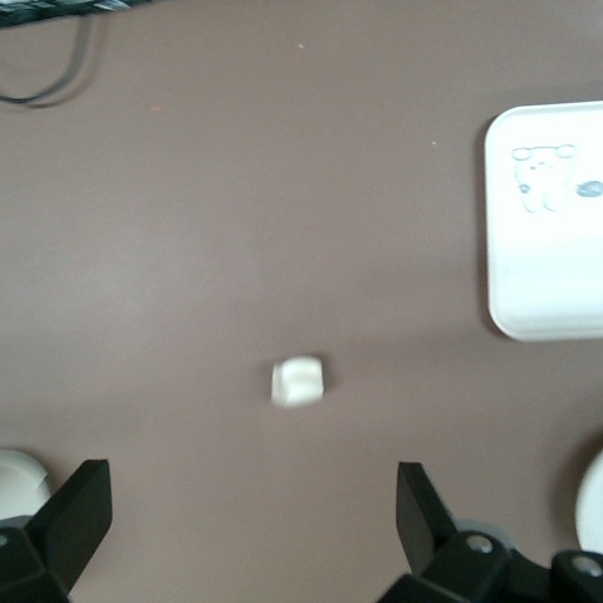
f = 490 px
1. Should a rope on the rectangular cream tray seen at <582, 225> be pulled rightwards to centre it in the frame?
no
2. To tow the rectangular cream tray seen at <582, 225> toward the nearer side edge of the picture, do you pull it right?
yes
